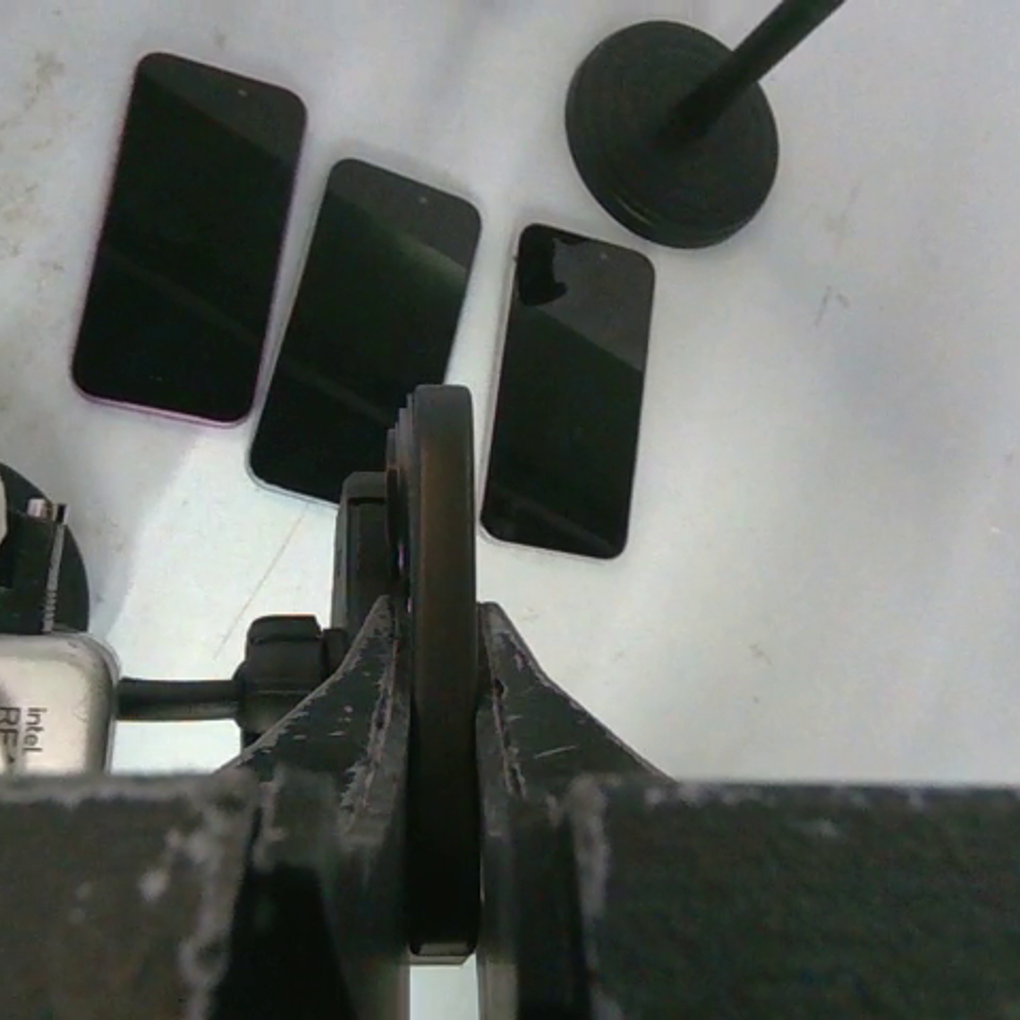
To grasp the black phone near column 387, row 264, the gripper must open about 7 centimeters.
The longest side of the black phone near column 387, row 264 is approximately 14 centimeters.
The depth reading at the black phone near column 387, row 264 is 39 centimeters.
